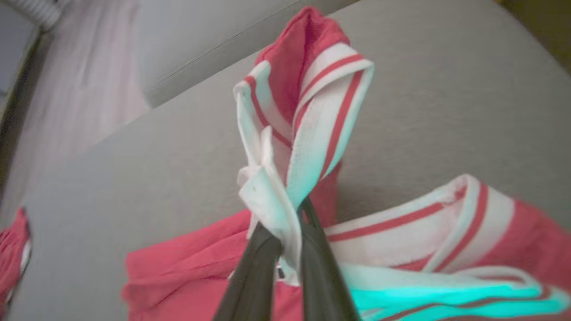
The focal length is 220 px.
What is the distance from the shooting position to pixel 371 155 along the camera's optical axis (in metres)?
0.229

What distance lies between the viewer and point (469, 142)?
0.204m

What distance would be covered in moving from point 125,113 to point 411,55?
4.534 feet

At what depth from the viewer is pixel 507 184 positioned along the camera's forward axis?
0.609ft

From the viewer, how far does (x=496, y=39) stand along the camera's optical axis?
228 mm

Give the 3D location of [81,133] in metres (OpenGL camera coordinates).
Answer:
(-1.238, 0.271, -1.288)

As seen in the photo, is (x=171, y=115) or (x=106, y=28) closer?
(x=171, y=115)

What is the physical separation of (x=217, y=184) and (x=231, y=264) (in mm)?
105

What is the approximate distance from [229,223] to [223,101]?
0.191 metres

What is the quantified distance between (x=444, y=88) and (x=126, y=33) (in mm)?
1985

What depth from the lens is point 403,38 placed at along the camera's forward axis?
0.861 ft

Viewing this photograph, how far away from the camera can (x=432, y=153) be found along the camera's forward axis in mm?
211

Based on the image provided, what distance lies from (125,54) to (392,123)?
1768mm

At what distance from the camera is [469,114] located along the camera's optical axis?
0.693ft

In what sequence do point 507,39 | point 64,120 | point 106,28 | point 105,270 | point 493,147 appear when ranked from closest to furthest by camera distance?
1. point 493,147
2. point 507,39
3. point 105,270
4. point 64,120
5. point 106,28

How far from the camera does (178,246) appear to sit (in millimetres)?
259

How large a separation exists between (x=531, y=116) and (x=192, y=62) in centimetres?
55.6

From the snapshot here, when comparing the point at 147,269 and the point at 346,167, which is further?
the point at 147,269

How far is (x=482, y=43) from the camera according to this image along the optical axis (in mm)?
230

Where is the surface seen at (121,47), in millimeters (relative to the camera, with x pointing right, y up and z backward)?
(-1100, 872, -1415)

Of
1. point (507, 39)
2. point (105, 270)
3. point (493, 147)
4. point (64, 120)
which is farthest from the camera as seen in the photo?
point (64, 120)

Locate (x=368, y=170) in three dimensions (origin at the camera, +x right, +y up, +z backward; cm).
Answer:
(8.5, 0.9, -22.6)

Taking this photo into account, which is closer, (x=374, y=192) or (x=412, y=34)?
(x=374, y=192)
